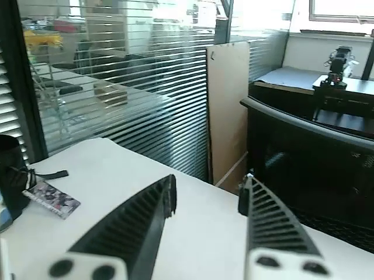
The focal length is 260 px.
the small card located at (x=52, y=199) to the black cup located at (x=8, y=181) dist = 8.5 centimeters
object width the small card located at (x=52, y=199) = 4.7 centimeters
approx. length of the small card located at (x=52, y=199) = 9.3 centimeters
